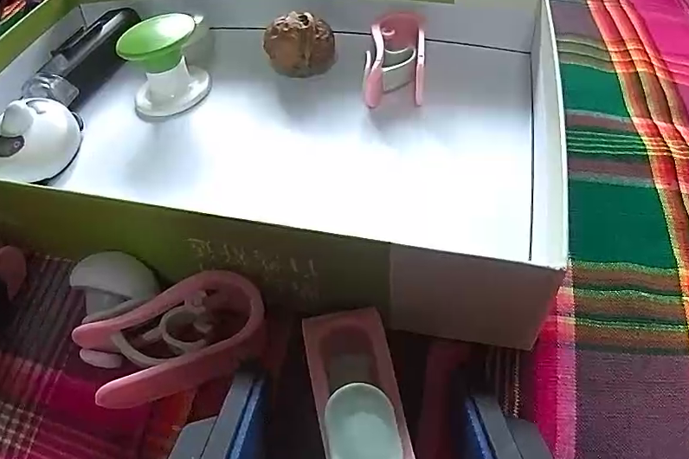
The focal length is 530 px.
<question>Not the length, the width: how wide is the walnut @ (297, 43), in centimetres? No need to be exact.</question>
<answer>3 centimeters</answer>
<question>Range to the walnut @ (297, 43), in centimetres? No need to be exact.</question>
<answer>19 centimeters</answer>
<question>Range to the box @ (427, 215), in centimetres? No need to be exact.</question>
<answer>16 centimeters</answer>
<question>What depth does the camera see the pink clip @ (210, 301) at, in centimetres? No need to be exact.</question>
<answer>13 centimeters</answer>
